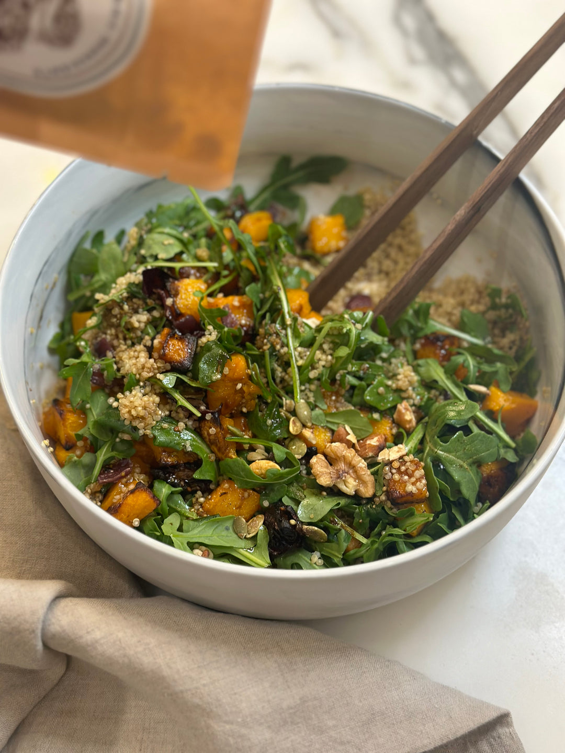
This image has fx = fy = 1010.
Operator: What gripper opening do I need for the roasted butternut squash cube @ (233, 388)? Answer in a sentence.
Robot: The roasted butternut squash cube @ (233, 388) is approximately 1 inch in width.
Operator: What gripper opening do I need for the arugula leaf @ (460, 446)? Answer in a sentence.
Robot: The arugula leaf @ (460, 446) is approximately 1 inch in width.
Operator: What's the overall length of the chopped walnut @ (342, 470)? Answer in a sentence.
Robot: In real life, the chopped walnut @ (342, 470) is about 1 inch long.
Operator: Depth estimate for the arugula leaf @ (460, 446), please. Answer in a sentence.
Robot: The range from the camera to the arugula leaf @ (460, 446) is 16 inches.
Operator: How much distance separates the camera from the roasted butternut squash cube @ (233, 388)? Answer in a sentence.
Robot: The z-distance from the camera to the roasted butternut squash cube @ (233, 388) is 16 inches.
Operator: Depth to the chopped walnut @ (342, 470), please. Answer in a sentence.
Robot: The z-distance from the camera to the chopped walnut @ (342, 470) is 16 inches.
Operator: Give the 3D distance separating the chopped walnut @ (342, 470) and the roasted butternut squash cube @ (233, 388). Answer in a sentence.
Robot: The chopped walnut @ (342, 470) and the roasted butternut squash cube @ (233, 388) sit about 2 inches from each other.
